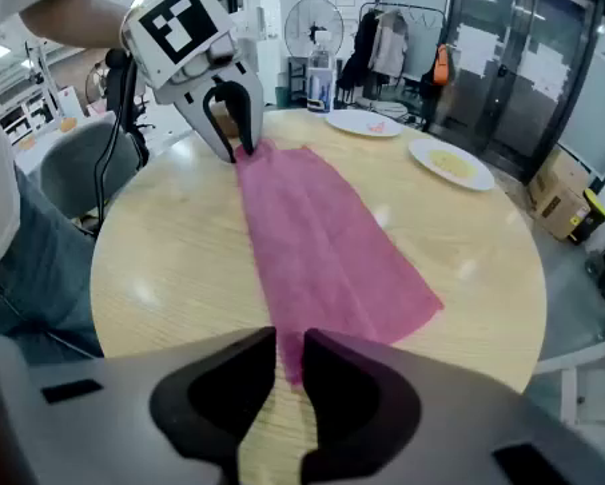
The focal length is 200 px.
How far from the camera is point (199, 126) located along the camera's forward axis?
0.602 ft

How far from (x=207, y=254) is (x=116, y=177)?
786mm

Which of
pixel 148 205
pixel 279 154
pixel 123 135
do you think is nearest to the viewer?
pixel 148 205

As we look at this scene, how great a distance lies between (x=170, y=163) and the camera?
0.881ft

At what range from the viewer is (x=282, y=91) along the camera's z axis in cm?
254.8

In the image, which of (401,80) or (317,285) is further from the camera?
(401,80)

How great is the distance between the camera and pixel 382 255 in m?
0.17

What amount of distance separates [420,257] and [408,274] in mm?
26

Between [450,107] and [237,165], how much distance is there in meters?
3.12

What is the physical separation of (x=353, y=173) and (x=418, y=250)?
13.2cm

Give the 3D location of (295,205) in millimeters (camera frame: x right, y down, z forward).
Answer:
(-7, -38, 199)

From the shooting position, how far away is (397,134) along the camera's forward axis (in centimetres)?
33.0

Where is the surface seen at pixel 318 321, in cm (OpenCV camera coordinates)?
(1.1, 5.4, 13.2)

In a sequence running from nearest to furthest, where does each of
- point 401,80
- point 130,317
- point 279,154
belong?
point 130,317 → point 279,154 → point 401,80

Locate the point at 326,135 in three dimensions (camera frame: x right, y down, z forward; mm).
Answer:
(44, -189, 326)

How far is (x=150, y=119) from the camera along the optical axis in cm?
313.4

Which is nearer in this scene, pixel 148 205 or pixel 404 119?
pixel 148 205

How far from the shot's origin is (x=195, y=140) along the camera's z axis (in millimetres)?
319

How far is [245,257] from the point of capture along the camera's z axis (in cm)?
16.5

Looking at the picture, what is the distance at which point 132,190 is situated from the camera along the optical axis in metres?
0.23

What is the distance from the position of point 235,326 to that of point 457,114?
324.4cm

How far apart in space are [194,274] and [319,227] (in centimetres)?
11.6

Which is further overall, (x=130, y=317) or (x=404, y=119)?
(x=404, y=119)
